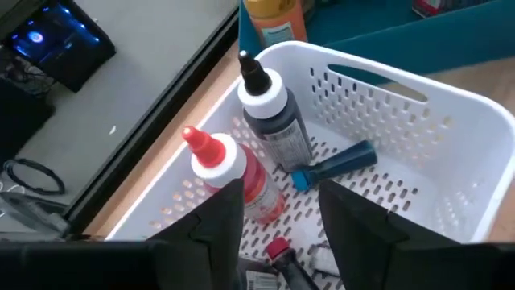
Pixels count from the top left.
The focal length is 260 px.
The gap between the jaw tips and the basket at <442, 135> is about 11 centimetres.
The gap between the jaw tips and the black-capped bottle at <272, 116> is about 6 centimetres.
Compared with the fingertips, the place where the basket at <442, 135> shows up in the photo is higher.
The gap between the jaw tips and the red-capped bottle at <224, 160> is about 4 centimetres.
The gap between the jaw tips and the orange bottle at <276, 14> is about 17 centimetres.
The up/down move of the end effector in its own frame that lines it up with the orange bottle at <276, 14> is 9 centimetres up.
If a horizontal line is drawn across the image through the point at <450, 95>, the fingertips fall below it.
